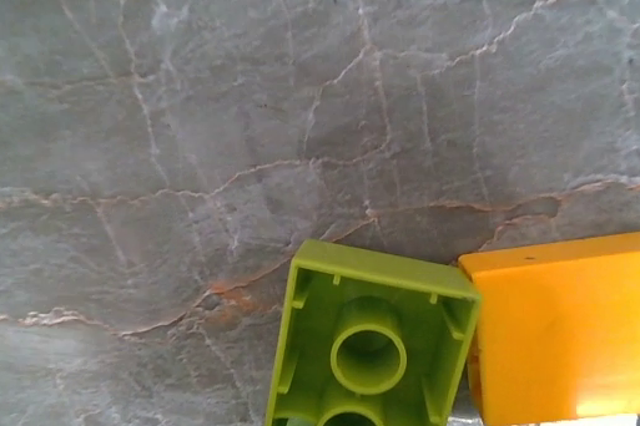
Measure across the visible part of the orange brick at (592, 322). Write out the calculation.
True span ≈ 3.3 cm
Endpoints: (584, 239), (601, 415)
Span in the image = √((601 - 584)² + (415 - 239)²) = 177 px
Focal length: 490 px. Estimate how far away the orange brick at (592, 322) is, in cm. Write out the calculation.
Depth = focal length · true span / span in the image = 490 · 3.3 / 177 = 9.1 cm
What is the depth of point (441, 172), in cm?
9.7
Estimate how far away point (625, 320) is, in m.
0.086
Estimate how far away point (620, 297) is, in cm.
8.5
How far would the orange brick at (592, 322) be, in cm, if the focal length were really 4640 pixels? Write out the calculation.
Depth = focal length · true span / span in the image = 4640 · 3.3 / 177 = 86.5 cm
